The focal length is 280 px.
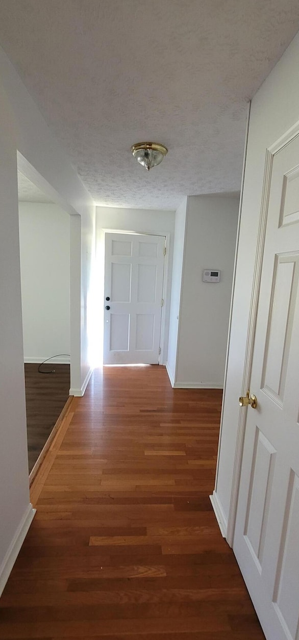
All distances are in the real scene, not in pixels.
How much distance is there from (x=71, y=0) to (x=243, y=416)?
1.71 meters

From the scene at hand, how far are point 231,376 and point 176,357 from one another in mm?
1974

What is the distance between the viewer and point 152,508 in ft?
5.58

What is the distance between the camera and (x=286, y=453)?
98cm

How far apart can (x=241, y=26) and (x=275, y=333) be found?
1.09m

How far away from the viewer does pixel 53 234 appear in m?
4.04

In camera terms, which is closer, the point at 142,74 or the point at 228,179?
the point at 142,74

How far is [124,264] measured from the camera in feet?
13.2

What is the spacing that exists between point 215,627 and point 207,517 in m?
0.53

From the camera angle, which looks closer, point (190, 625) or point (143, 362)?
point (190, 625)

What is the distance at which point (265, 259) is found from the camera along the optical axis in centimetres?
119

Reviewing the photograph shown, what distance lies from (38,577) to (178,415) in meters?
1.78

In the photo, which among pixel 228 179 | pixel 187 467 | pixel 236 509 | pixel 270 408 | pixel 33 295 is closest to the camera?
pixel 270 408

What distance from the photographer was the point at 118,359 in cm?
428

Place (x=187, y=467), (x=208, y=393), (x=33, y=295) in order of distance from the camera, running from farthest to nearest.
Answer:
(x=33, y=295), (x=208, y=393), (x=187, y=467)

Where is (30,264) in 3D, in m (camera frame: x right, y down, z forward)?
(-1.71, -0.80, 4.08)

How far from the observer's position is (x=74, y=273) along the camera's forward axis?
298 cm

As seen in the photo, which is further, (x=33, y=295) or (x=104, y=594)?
(x=33, y=295)

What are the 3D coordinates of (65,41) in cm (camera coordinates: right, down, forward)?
(-32, -106, 109)

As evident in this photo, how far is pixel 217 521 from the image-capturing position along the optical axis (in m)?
1.62

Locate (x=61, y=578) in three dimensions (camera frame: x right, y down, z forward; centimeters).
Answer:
(-41, 120, 130)

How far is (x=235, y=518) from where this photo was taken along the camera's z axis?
1.42 metres

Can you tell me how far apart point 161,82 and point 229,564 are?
232 centimetres
